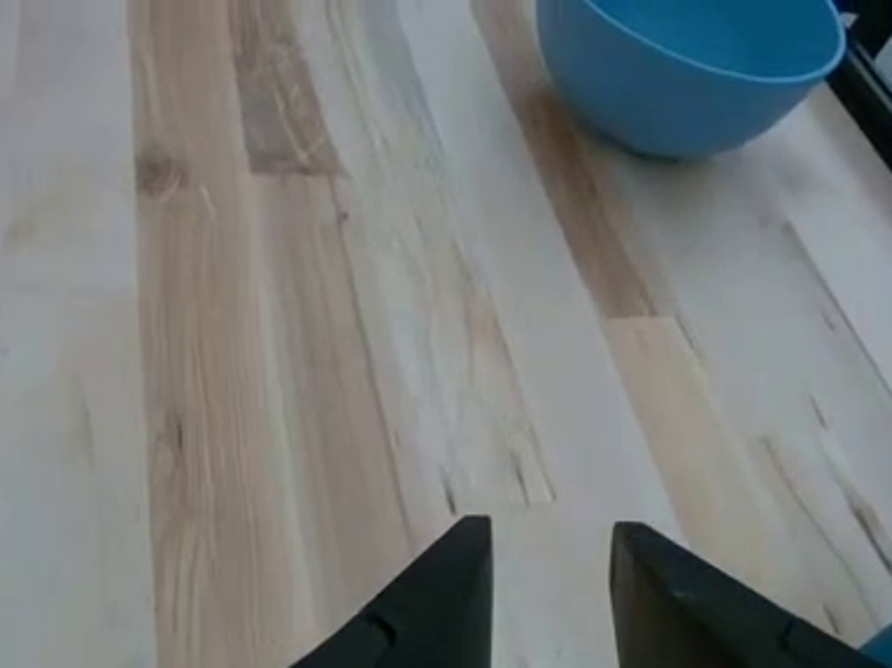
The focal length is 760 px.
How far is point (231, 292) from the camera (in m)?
0.281
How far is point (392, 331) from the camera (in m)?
0.290
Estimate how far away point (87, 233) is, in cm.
27.9
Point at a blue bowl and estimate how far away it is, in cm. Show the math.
Pixel: (683, 73)
Opposite edges: (555, 79), (820, 79)
Apparent size = 820 - 555 = 265 px
Physical size: about 11.7 cm
Depth = focal length * physical size / apparent size = 760 * 11.7 / 265 = 33.6 cm
